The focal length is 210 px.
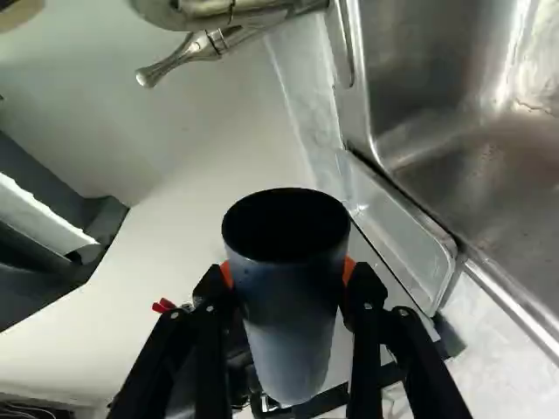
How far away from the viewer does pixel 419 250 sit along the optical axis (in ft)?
1.182

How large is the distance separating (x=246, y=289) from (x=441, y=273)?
13.37 inches

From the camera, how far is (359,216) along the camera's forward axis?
58.0 cm

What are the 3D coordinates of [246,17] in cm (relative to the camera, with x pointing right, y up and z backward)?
(-4.5, 21.9, -22.6)

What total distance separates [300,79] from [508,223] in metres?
0.390

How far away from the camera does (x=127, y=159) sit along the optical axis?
16.82 inches

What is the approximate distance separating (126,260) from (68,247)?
0.307m

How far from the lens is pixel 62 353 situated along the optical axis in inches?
31.10

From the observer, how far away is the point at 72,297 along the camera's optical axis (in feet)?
2.036

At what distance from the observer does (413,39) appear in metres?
0.275

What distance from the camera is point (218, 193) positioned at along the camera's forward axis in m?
0.530

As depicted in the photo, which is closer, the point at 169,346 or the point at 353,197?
the point at 169,346

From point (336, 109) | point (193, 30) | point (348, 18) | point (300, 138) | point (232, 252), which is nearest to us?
point (232, 252)

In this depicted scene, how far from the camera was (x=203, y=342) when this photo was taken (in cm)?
10.3

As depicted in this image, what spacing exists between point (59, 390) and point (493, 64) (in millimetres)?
1937

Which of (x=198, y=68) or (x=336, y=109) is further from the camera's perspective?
(x=336, y=109)

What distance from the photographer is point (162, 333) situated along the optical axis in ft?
0.355

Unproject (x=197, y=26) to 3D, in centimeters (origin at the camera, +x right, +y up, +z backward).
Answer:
(-8.5, 18.2, -19.5)

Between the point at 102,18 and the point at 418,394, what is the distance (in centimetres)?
54.3

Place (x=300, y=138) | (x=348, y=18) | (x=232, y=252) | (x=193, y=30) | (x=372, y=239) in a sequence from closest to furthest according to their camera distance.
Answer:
(x=232, y=252)
(x=193, y=30)
(x=348, y=18)
(x=300, y=138)
(x=372, y=239)

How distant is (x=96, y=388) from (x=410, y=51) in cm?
179.5

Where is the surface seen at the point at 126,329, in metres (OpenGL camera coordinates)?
(-0.617, -0.429, -0.788)

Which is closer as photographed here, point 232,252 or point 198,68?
point 232,252
